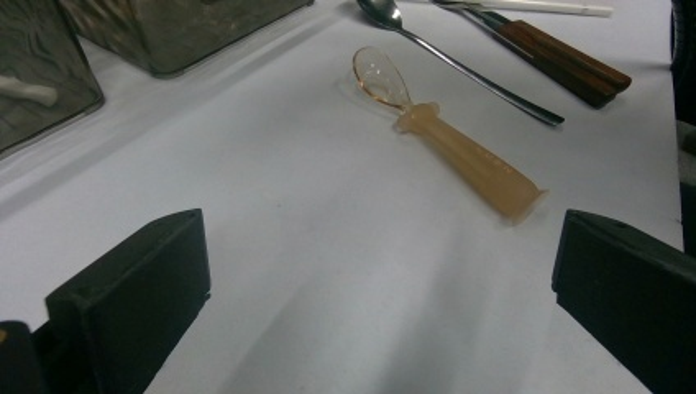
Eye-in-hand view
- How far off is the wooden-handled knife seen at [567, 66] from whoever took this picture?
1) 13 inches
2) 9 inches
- 2
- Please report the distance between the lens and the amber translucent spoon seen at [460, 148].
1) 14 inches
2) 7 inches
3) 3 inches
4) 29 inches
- 2
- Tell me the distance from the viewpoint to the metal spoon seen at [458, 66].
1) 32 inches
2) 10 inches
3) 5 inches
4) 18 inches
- 2
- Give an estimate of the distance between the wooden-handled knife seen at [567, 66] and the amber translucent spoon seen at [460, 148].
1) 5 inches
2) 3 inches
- 1
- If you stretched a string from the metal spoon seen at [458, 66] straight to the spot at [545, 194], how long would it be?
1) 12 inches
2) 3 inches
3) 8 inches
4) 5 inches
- 4
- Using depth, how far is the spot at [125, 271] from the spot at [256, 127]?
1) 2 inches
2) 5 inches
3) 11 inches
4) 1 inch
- 2
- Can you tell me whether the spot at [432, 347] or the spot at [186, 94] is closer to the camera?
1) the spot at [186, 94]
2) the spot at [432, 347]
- 2
